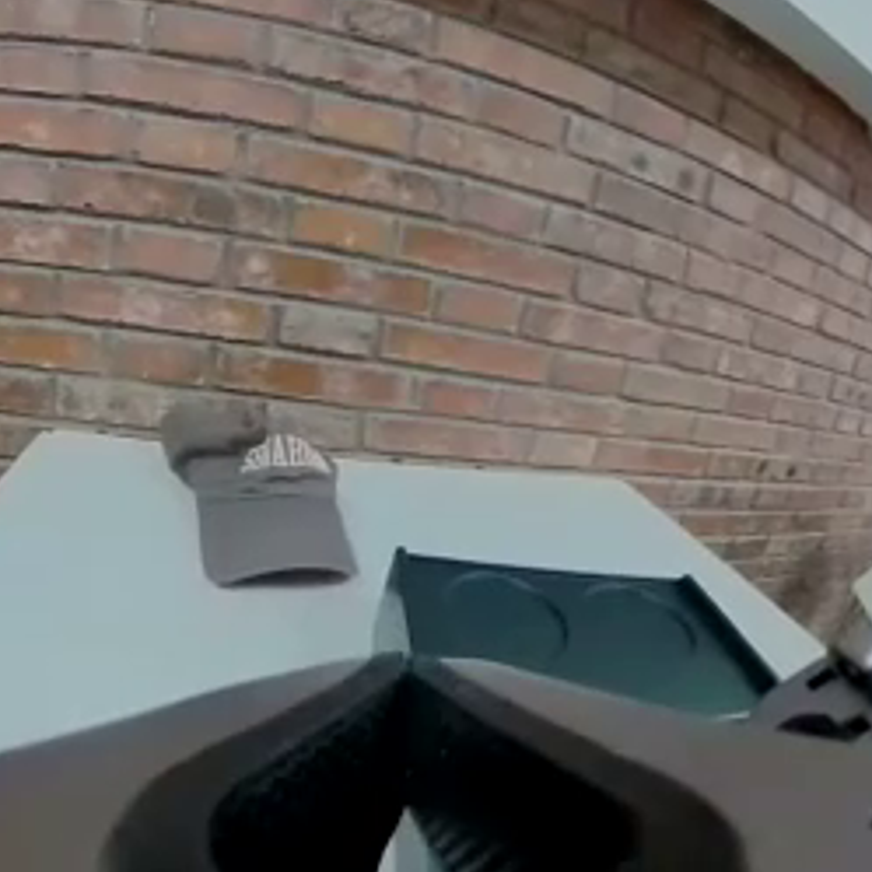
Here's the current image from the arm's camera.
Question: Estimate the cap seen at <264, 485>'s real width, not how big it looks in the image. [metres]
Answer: approx. 0.123 metres

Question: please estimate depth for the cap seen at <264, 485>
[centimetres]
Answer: approx. 42.4 centimetres

